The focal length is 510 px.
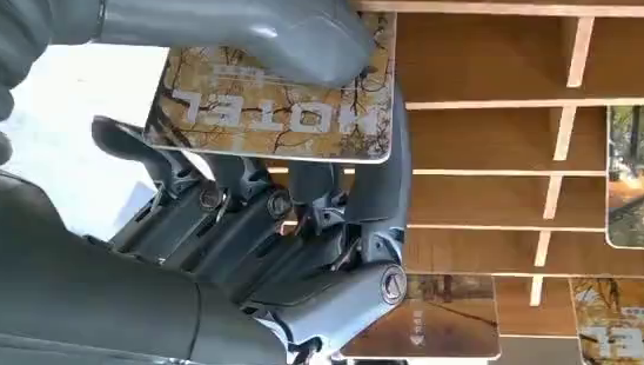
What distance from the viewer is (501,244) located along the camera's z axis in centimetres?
18.4

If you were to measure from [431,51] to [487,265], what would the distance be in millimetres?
84

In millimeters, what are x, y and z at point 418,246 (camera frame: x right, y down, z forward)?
(37, 24, 192)

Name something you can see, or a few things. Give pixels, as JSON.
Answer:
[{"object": "hotel card", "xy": [274, 111]}]

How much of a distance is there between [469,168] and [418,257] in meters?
0.052

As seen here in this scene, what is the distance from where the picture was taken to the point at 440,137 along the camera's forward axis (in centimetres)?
15.7

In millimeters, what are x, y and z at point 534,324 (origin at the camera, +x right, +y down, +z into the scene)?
(86, 57, 199)

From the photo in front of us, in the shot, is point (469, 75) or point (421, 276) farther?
point (421, 276)

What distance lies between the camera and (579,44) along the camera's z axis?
11.8 centimetres

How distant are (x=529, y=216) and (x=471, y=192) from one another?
2.0 centimetres

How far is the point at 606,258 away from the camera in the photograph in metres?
0.175

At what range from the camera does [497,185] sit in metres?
0.169

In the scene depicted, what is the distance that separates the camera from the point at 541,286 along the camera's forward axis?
0.188 m

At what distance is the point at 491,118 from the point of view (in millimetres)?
156

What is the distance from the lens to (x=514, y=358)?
30.8 centimetres
